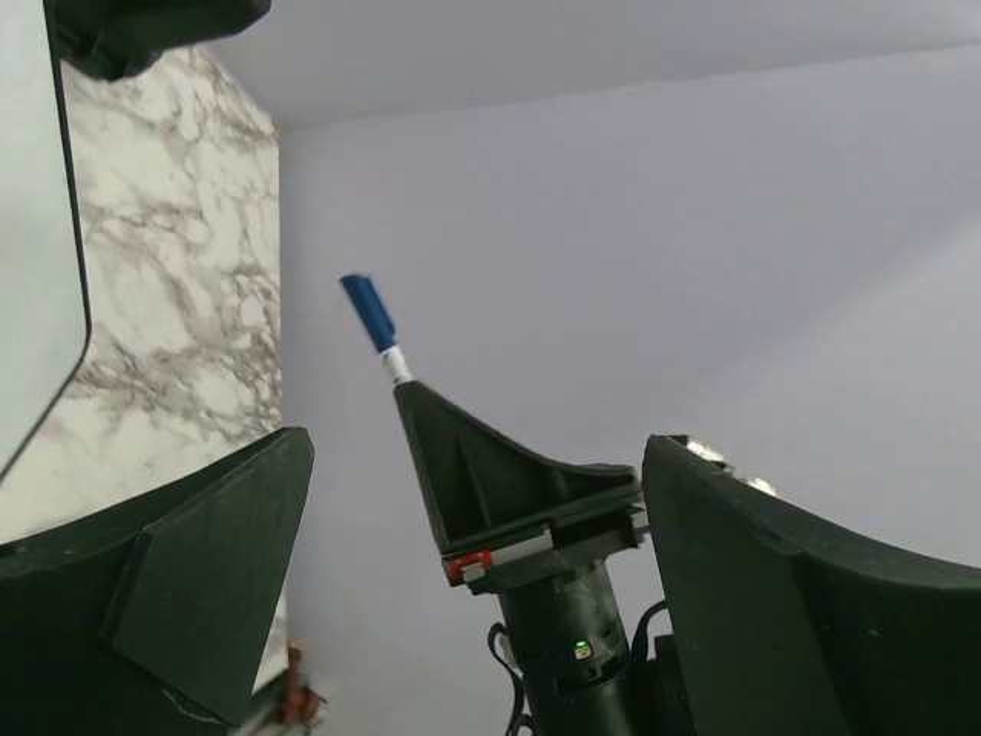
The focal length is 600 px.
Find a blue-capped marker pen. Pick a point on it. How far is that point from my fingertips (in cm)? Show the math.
Where the fingertips would meet: pixel (468, 451), depth ≈ 14.9 cm
Blue-capped marker pen: pixel (359, 287), depth ≈ 29.1 cm
Forward = object depth - fingertip depth = 29.1 - 14.9 = 14.2 cm
Right of the fingertips ≈ -5.9 cm
Down from the fingertips ≈ -6.1 cm
Straight-line distance = √(forward² + right² + down²) = √(14.2² + (-5.9)² + (-6.1)²) = 16.5 cm
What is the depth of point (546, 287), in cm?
78.0
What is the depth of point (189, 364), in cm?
59.3
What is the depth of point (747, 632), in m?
0.087
